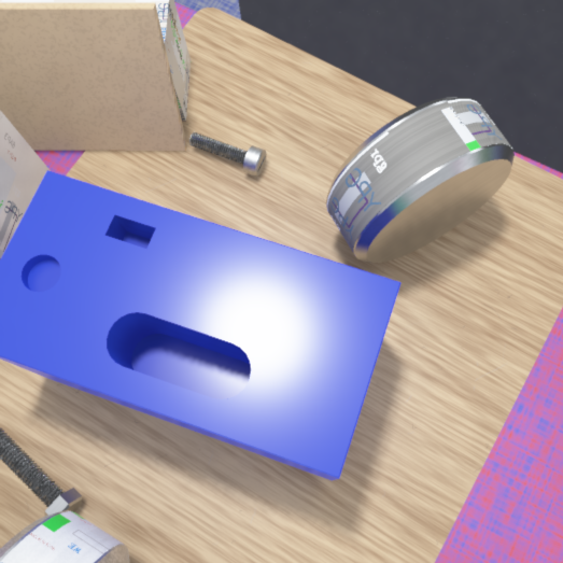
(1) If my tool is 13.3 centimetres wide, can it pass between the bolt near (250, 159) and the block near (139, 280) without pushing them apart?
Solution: nope
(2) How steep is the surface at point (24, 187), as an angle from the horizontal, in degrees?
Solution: approximately 90 deg
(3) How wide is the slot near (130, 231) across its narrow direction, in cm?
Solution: approximately 1.0 centimetres
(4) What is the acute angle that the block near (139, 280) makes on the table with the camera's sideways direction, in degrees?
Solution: approximately 20 deg
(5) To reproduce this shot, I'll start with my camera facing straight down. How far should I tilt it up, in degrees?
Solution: approximately 19 deg
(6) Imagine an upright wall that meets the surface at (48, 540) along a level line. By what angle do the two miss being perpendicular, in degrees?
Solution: approximately 57 deg
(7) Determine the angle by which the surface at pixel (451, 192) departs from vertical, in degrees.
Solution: approximately 0 deg
